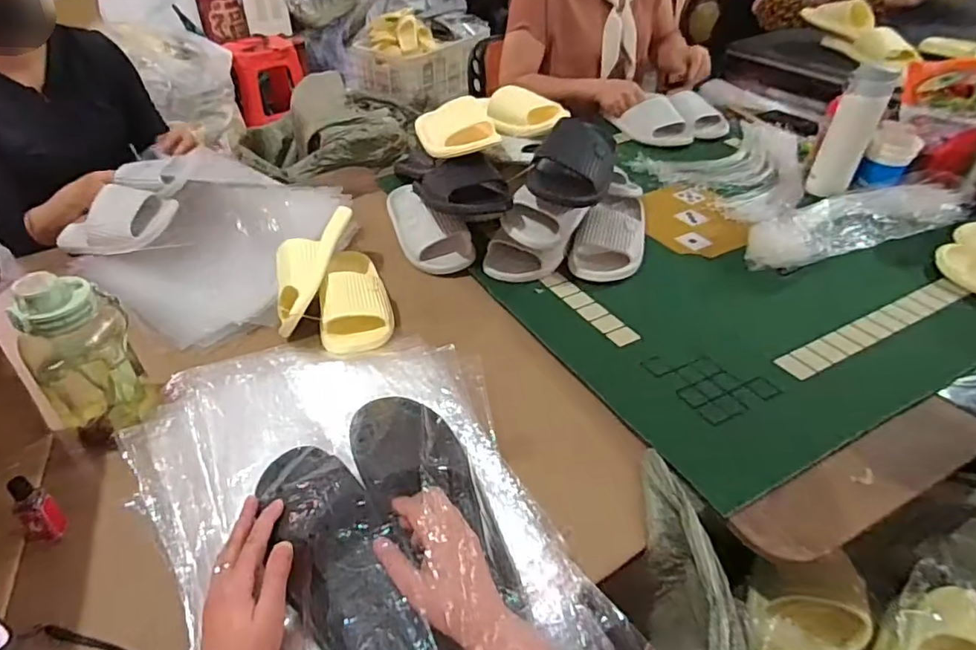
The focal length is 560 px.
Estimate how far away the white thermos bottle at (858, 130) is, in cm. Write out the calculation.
Edges: (879, 65), (818, 197)
Real size: about 25.6 cm
Size in pixels = sqrt((879 - 818)^2 + (197 - 65)^2) = 145 px
Depth = focal length * real size / size in pixels = 560 * 25.6 / 145 = 98.9 cm
